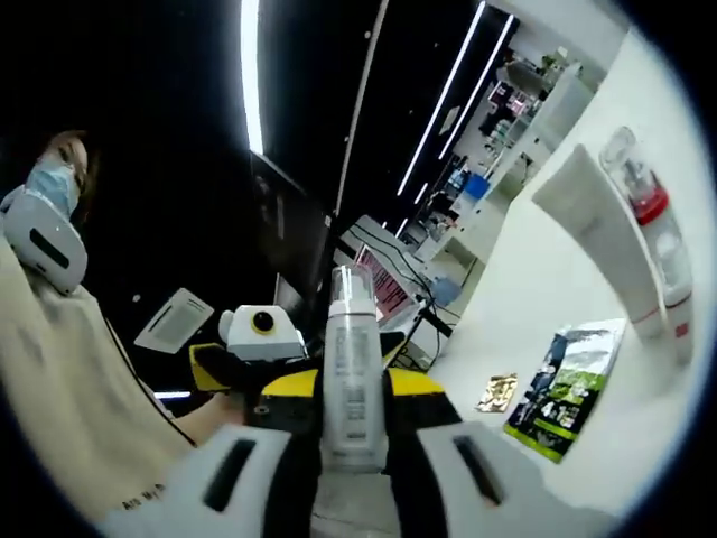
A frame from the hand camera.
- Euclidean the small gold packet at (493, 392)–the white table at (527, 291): 0.22 m
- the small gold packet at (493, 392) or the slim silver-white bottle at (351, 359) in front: The slim silver-white bottle
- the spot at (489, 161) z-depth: 4.39 m
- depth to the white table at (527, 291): 0.38 m
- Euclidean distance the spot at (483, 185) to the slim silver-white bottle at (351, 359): 3.08 m
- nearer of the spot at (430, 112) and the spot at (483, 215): The spot at (483, 215)
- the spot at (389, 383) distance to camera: 0.10 m
